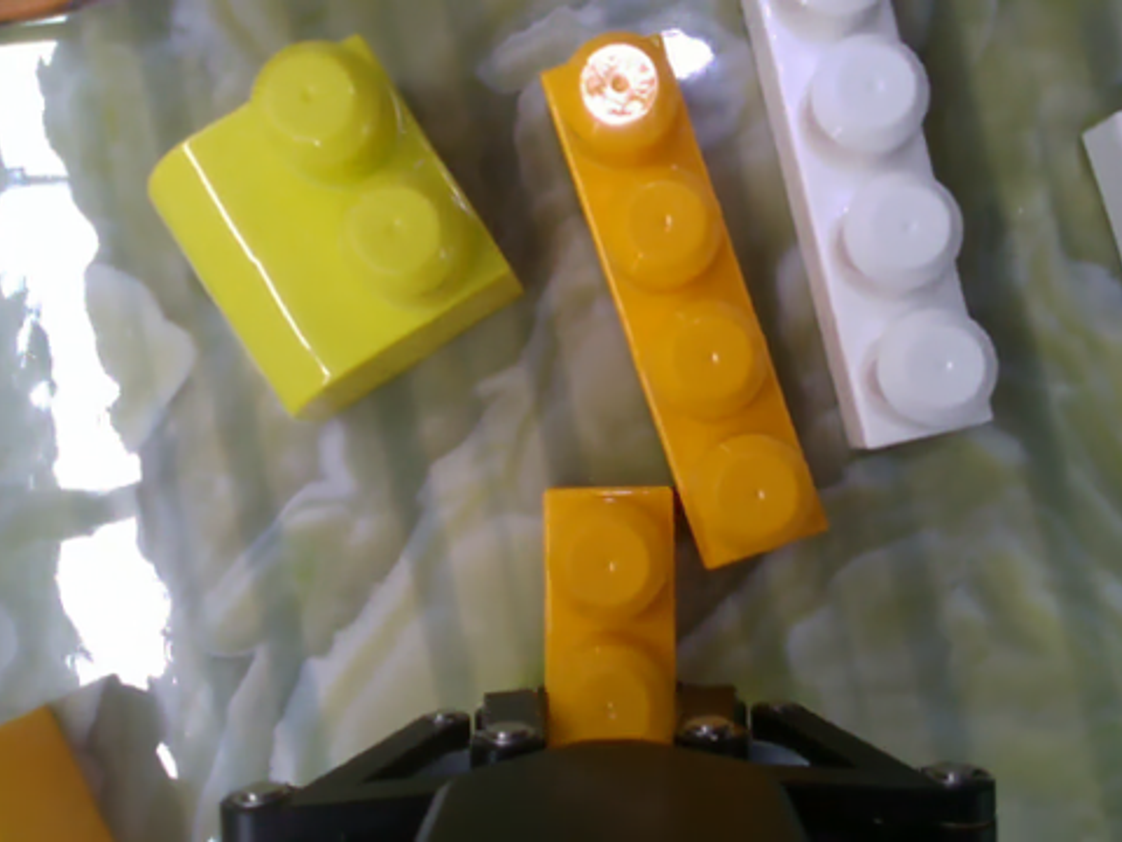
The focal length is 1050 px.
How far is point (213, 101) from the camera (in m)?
0.27
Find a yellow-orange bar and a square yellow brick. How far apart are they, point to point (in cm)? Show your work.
Yellow-orange bar: at (753, 511), depth ≈ 23.8 cm
Square yellow brick: at (312, 206), depth ≈ 23.2 cm
Offset in the image plane ≈ 11.9 cm
Depth offset = 23.8 - 23.2 = 0.6 cm
Straight-line distance = √(offset in the image plane² + depth offset²) = √(11.9² + 0.6²) = 11.9 cm
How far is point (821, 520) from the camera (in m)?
0.24
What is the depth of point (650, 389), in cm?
24.8
